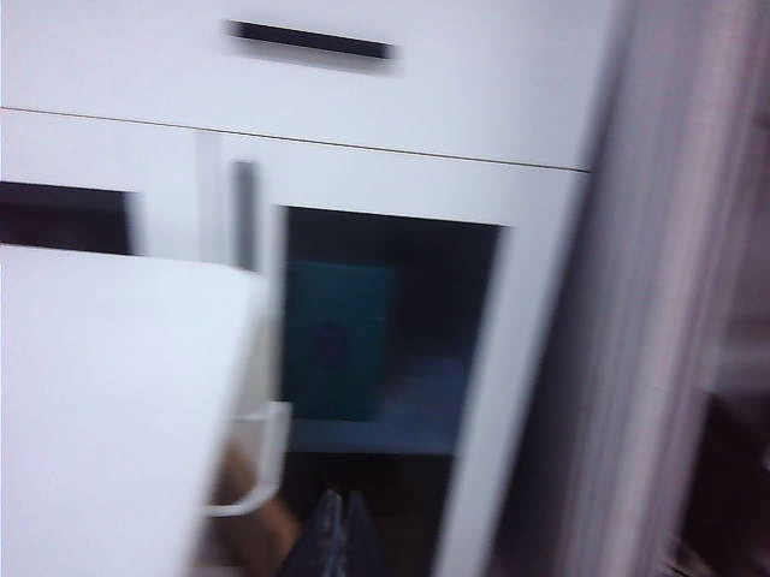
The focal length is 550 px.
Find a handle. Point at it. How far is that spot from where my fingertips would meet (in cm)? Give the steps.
Where the fingertips would meet: pixel (340, 499), depth ≈ 9.6 cm
Handle: pixel (249, 30), depth ≈ 49.9 cm
Ahead = object depth - fingertip depth = 49.9 - 9.6 = 40.3 cm
Right of the fingertips ≈ -12.0 cm
Down from the fingertips ≈ -27.0 cm
Distance = √(ahead² + right² + down²) = √(40.3² + (-12.0)² + (-27.0)²) = 50.0 cm
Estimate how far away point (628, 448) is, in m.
0.60
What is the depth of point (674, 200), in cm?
51.4
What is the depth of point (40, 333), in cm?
38.2
